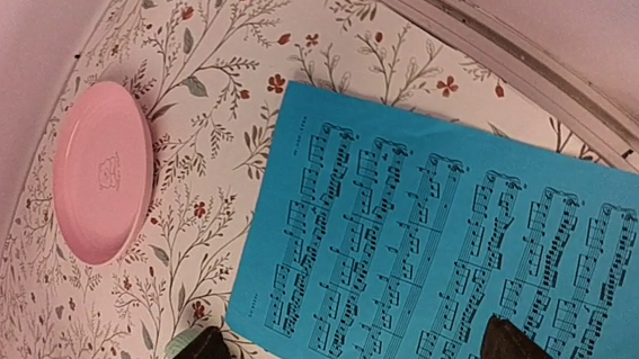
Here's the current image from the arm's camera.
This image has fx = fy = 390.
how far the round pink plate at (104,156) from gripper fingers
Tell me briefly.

My estimate: 39.1 centimetres.

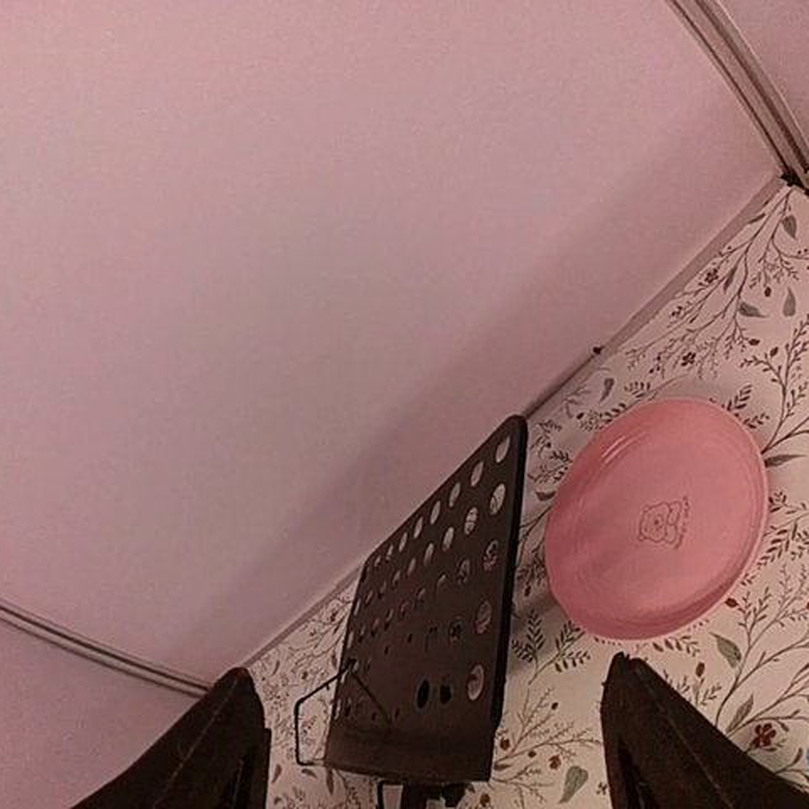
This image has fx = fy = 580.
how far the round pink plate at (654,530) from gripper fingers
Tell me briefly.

My estimate: 37.2 centimetres.

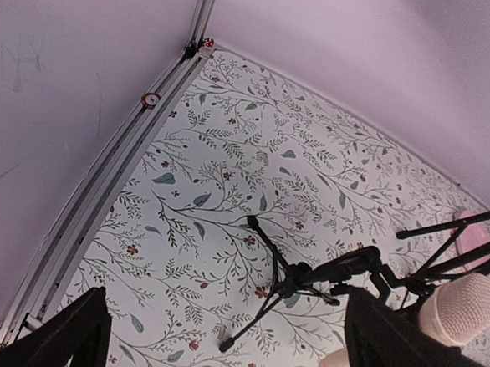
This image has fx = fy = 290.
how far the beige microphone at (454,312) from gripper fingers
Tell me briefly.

My estimate: 15.5 centimetres.

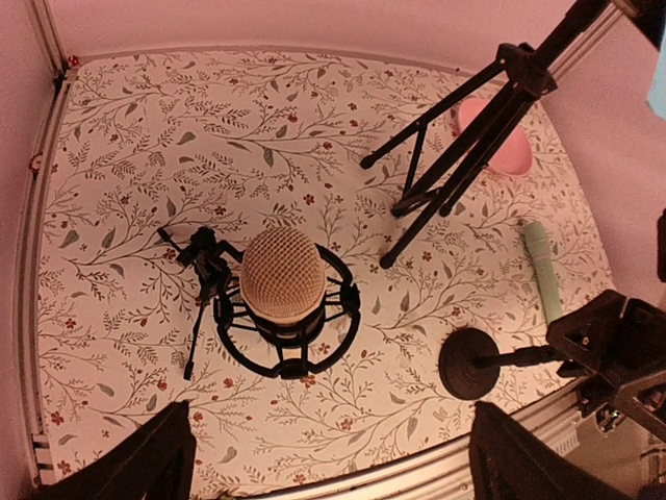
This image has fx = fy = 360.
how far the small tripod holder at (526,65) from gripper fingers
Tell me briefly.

My estimate: 30.9 centimetres.

